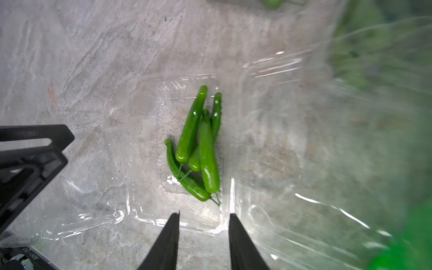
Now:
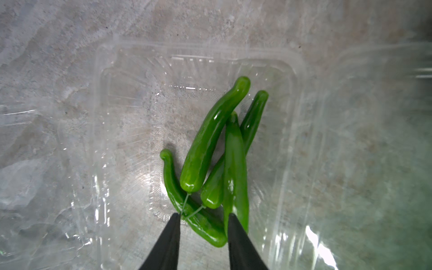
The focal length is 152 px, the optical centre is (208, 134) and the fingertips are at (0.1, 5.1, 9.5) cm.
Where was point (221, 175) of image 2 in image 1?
[200, 149]
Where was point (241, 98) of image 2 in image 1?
[204, 98]
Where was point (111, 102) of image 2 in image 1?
[135, 113]
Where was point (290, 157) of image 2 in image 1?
[249, 136]
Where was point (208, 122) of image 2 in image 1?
[189, 116]
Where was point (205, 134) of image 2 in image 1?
[188, 124]
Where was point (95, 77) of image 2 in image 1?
[126, 99]
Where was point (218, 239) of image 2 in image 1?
[202, 194]
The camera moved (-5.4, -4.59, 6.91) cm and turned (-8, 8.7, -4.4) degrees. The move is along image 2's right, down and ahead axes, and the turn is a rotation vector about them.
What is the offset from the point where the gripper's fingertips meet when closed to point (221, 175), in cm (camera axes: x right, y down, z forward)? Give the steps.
In image 1: (200, 149)
Lens distortion: small
Corrected for the turn = (200, 149) rotated by (8, -8.7, 4.4) degrees = (176, 126)
Shift in y = 126 - 175 = -49 px
Pixels from centre = 126 - 134 = -8 px
Depth = (focal length × move down - pixels from centre × move ahead) / shift = (152 × (-4.59) - (-8) × 6.91) / (-49) = (-697.68 - (-55.28)) / (-49) = -642.4 / (-49) = 13.1 cm
Right of the camera ≈ 1.1 cm
Down from the camera ≈ 3.3 cm
Offset = (right, down, depth) - fingertips = (1.1, 3.3, 13.1) - (0.1, 5.1, 9.5) = (1.0, -1.8, 3.6) cm
Between the fingers? no
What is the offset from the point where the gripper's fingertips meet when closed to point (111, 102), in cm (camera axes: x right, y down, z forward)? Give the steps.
In image 1: (135, 113)
Lens distortion: small
Corrected for the turn = (135, 113) rotated by (8, -8.7, 4.4) degrees = (104, 80)
Shift in y = 80 - 102 = -22 px
Pixels from centre = 80 - 134 = -54 px
Depth = (focal length × move down - pixels from centre × move ahead) / shift = (152 × (-4.59) - (-54) × 6.91) / (-22) = (-697.68 - (-373.14)) / (-22) = -324.54 / (-22) = 14.8 cm
Right of the camera = (x - centre x) × depth / focal length = (111 - 208) × 14.8 / 152 = -9.4 cm
Down from the camera = (y - centre y) × depth / focal length = (102 - 134) × 14.8 / 152 = -3.1 cm
Offset = (right, down, depth) - fingertips = (-9.4, -3.1, 14.8) - (0.1, 5.1, 9.5) = (-9.5, -8.2, 5.3) cm
Between the fingers? no
